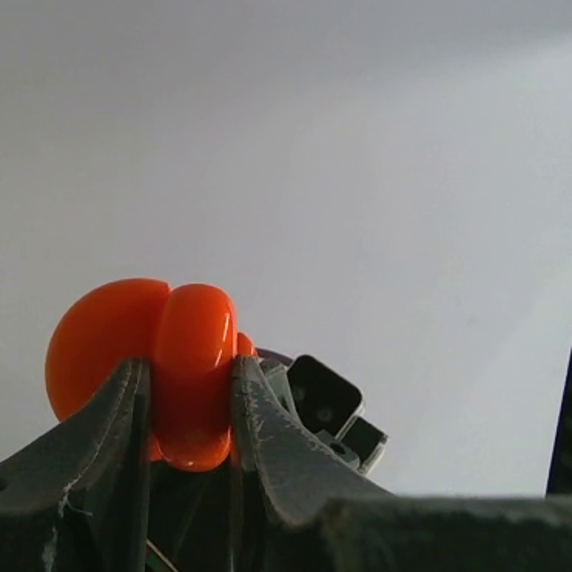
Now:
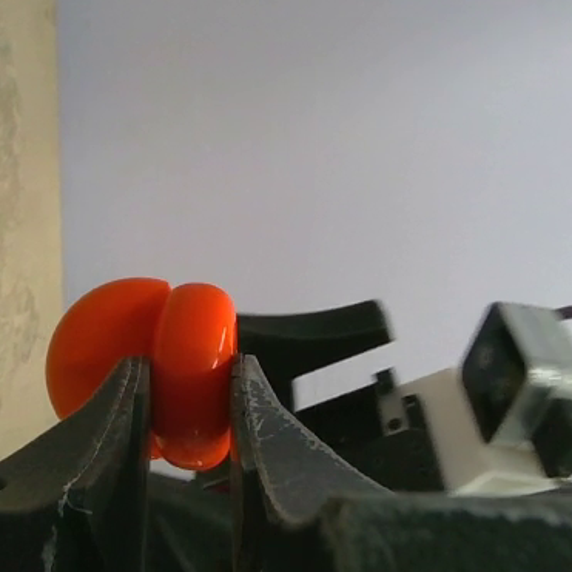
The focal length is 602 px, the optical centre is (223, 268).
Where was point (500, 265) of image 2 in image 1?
[321, 289]
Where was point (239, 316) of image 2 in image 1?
moved
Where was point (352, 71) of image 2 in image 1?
[189, 109]
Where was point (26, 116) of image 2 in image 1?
out of view
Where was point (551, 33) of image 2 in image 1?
[354, 91]
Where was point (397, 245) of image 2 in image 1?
[231, 270]
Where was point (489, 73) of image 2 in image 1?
[306, 120]
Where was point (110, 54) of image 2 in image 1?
out of view
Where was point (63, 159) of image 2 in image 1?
out of view
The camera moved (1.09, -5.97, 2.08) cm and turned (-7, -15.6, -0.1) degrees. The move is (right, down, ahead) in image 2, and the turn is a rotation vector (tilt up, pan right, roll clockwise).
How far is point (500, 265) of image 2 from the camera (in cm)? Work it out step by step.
Same point in image 1: (321, 289)
Lens distortion: small
With the camera's turn undone = (321, 289) rotated by (7, 15.6, 0.1) degrees = (503, 214)
Shift in y = 214 − 265 = -51 px
Pixels from centre = 214 − 268 = -54 px
Depth = (focal length × move down − pixels from centre × move ahead) ÷ shift = (602 × (-5.97) − (-54) × 2.08) ÷ (-51) = (-3593.94 − (-112.32)) ÷ (-51) = -3481.62 ÷ (-51) = 68.3 cm
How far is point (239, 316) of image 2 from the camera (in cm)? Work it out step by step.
Same point in image 1: it moved, so can't triangulate
Depth by eye ≈ 26.2 cm
